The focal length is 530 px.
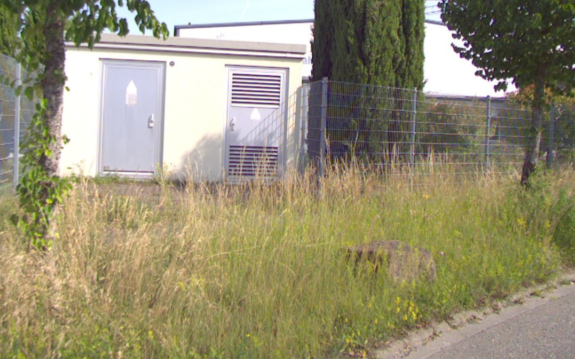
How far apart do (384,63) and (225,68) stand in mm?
3167

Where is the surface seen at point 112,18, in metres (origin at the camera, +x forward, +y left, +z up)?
(2.94, 1.02, 0.90)

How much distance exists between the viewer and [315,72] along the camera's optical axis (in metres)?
12.3

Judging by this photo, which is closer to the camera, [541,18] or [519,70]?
[541,18]

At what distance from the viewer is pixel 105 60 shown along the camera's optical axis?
31.5 ft

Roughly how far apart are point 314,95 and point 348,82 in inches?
49.5

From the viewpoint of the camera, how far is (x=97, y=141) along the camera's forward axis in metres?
9.72

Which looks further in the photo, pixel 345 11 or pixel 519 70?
pixel 345 11

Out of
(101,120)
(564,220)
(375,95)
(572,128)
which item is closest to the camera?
(564,220)

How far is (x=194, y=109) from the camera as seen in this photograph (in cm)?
1004

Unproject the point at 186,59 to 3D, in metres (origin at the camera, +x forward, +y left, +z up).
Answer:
(9.91, 1.95, 2.22)

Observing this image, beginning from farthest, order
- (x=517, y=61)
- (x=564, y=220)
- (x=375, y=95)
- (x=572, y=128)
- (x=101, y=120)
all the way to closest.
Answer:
(x=572, y=128)
(x=375, y=95)
(x=101, y=120)
(x=517, y=61)
(x=564, y=220)

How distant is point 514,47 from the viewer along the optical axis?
755 cm

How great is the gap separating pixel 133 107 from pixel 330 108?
410 centimetres

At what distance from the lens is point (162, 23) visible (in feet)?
12.7

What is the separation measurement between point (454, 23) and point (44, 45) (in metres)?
7.24

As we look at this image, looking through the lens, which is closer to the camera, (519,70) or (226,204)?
(226,204)

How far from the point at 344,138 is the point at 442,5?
3443mm

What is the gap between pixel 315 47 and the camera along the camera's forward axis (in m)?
12.2

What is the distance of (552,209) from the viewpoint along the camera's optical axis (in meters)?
6.41

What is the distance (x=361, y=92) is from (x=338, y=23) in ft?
5.14

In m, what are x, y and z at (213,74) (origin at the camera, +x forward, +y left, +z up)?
(10.07, 1.45, 1.95)

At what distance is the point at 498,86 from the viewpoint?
362 inches
